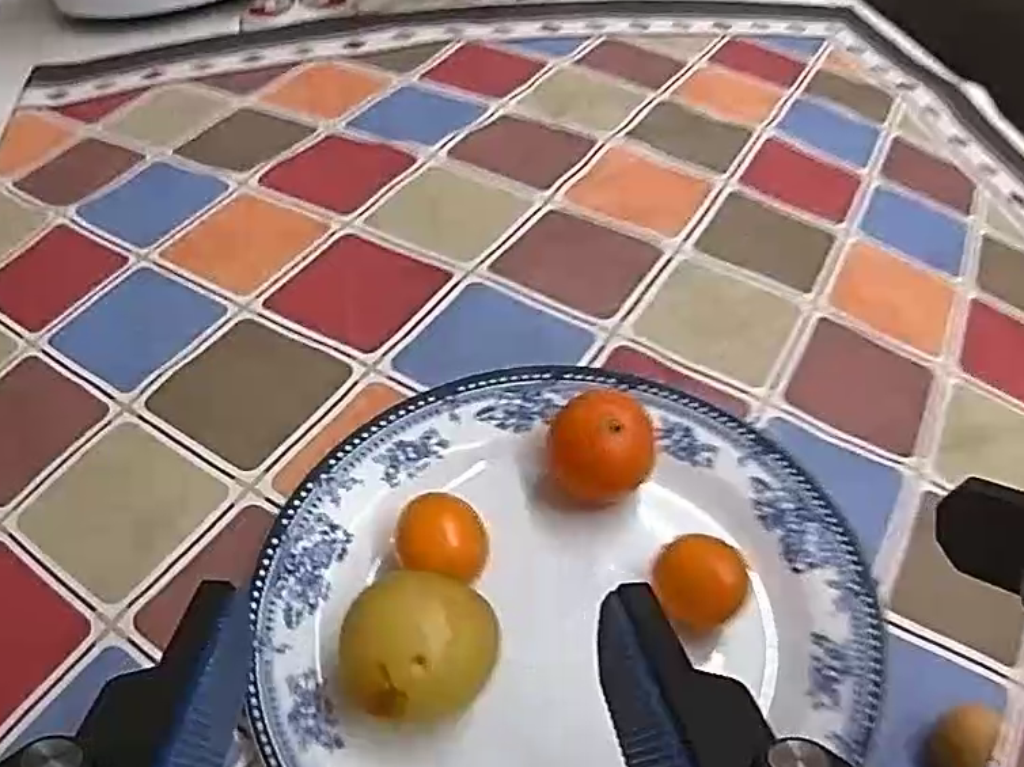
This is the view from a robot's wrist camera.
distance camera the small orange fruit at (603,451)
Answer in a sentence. In camera coordinates, the small orange fruit at (603,451) has a depth of 28.8 cm.
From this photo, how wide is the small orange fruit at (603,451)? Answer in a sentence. A grasp on the small orange fruit at (603,451) requires a jaw opening of about 3.9 cm.
